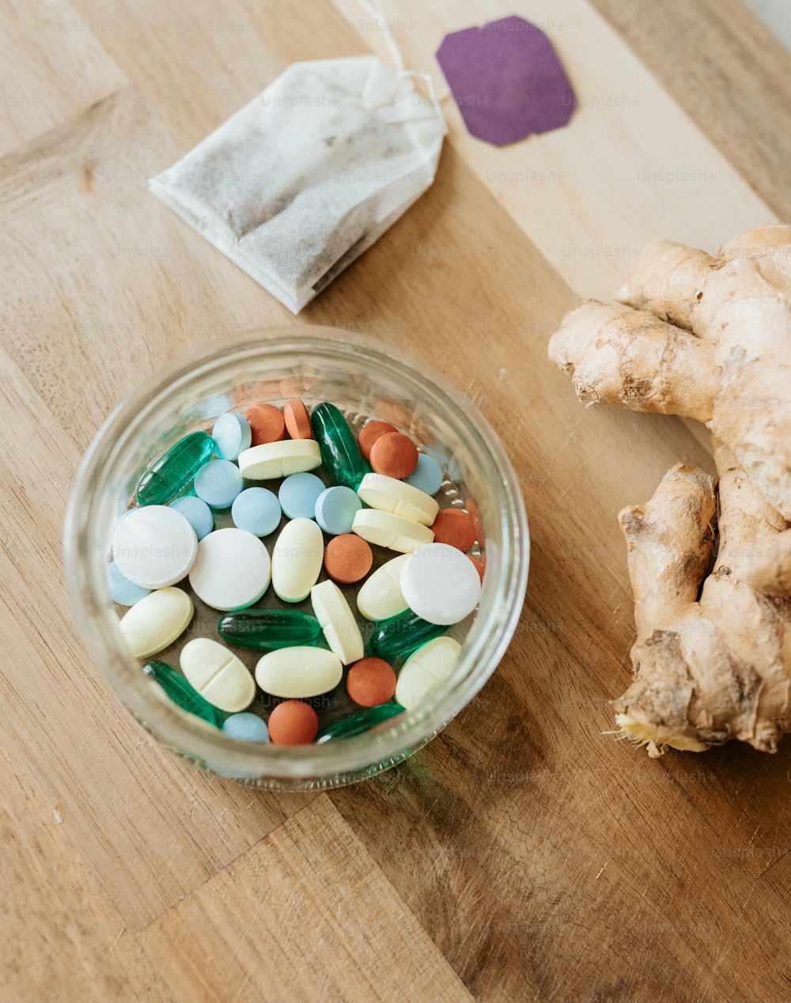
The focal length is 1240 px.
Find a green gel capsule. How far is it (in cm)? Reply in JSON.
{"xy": [269, 629], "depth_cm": 26.8}
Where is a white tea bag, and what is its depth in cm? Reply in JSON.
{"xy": [309, 172], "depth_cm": 31.2}
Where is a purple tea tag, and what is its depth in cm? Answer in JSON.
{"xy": [506, 81], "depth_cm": 32.0}
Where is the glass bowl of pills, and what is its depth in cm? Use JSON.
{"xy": [297, 554], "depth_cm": 27.2}
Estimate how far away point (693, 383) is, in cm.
27.8
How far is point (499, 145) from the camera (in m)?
0.32
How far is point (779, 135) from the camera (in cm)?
32.2
